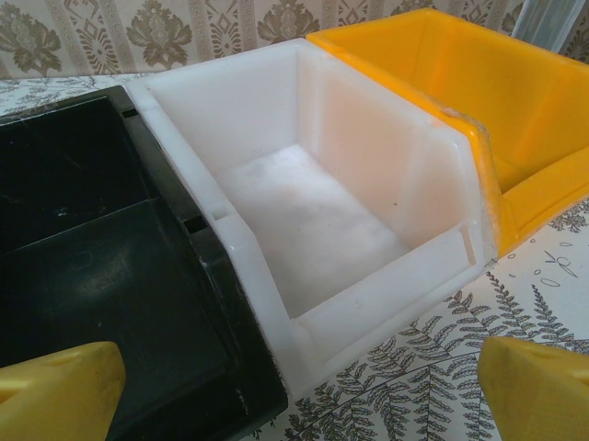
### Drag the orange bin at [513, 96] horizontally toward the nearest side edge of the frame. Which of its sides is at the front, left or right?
Right

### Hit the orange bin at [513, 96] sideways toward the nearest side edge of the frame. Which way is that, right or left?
Right

